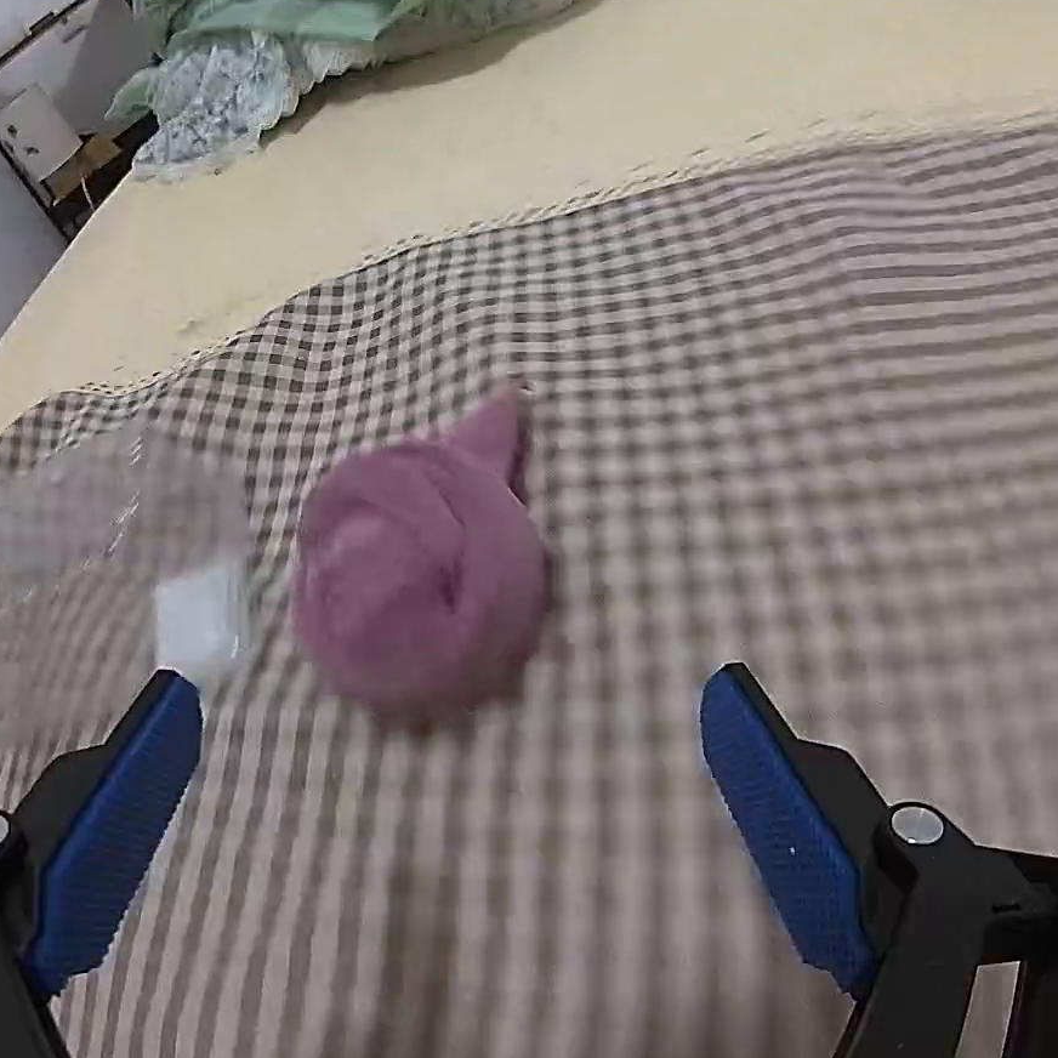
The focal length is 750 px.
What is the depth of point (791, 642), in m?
0.169
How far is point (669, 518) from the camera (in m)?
0.208
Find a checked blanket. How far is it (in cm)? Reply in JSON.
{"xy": [885, 402], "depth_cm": 20.0}
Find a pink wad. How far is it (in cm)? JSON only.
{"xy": [417, 596], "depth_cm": 19.5}
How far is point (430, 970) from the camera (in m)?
0.151
